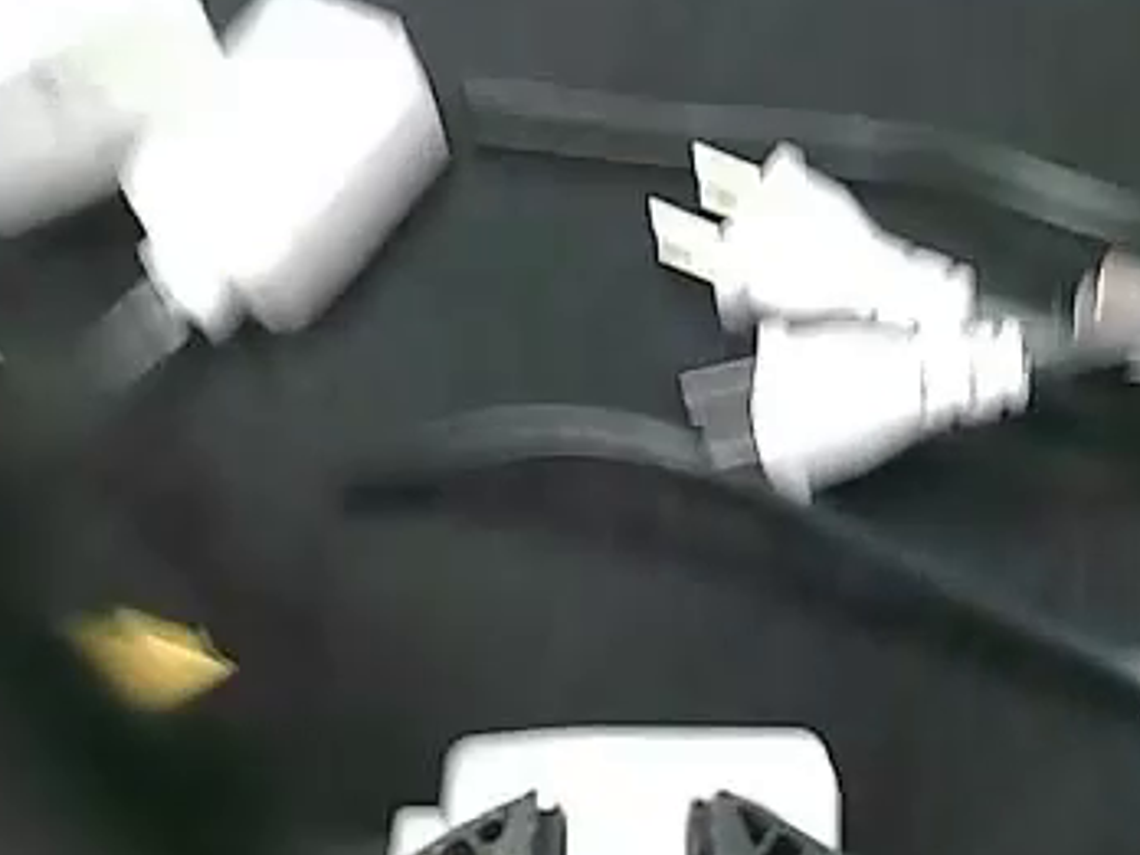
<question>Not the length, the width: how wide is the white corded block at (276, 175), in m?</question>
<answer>Something like 0.039 m.</answer>
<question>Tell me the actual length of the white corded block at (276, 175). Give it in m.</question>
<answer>Roughly 0.060 m at its longest.</answer>
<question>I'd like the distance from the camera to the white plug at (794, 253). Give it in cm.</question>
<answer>That's 22.2 cm.</answer>
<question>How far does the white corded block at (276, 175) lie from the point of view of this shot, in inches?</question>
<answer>Somewhere near 9.3 in.</answer>
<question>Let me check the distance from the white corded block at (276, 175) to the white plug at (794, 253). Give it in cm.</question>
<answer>It's about 8.4 cm.</answer>
